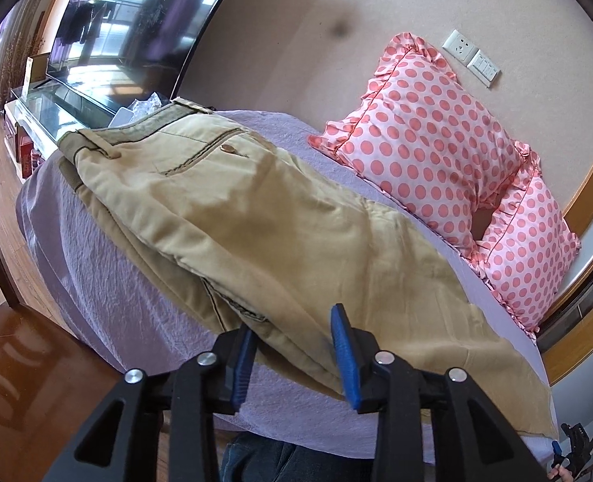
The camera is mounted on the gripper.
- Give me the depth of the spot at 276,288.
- around 118mm
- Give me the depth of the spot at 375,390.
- around 65mm
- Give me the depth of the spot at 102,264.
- around 139mm
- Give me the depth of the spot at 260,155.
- around 205mm
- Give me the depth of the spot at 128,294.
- around 148mm
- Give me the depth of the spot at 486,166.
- around 467mm
